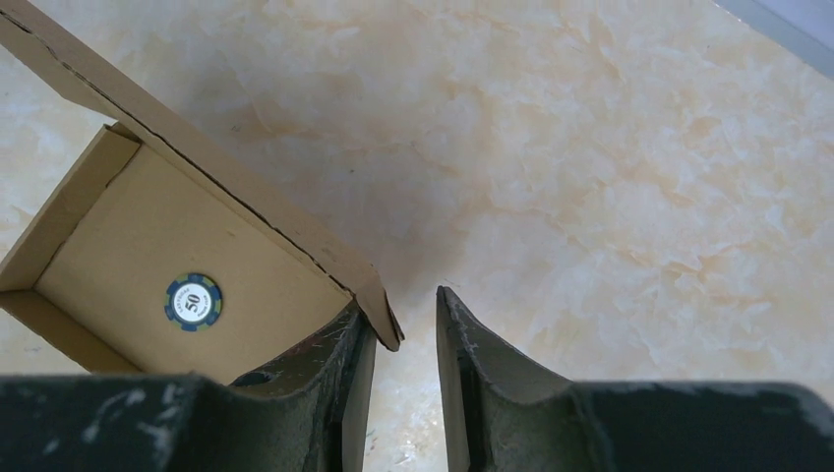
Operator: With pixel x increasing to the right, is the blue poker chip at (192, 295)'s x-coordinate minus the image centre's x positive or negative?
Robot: negative
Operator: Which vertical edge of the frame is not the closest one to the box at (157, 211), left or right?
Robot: right
